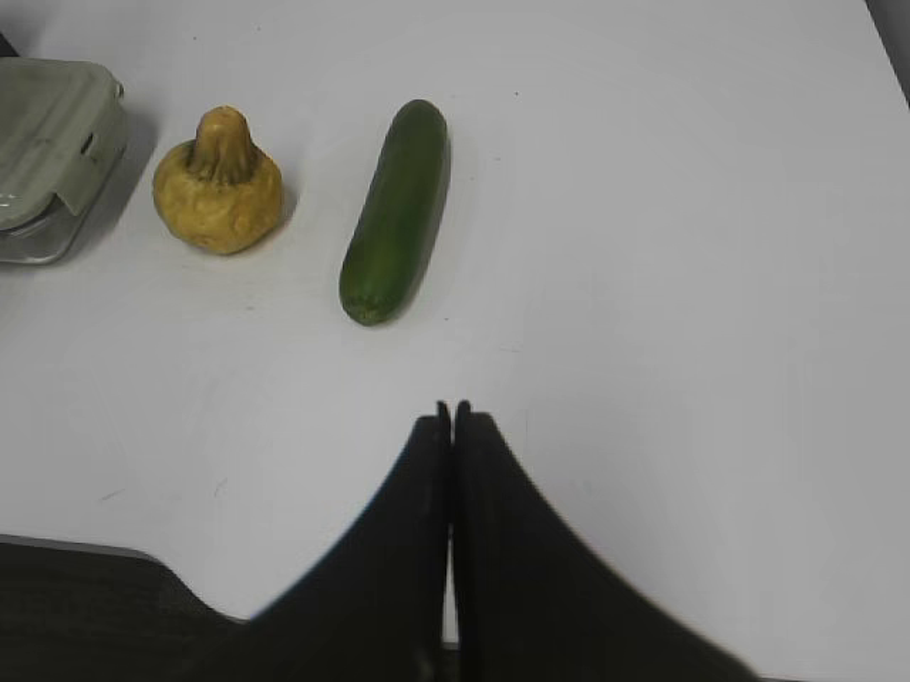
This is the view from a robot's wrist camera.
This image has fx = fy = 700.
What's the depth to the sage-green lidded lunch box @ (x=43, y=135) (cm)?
40.2 cm

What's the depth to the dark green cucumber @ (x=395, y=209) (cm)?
39.8 cm

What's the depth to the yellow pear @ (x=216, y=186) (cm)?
38.9 cm

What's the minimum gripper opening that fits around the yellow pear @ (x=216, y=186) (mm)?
68 mm

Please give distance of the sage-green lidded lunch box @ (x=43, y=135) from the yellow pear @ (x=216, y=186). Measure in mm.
108 mm

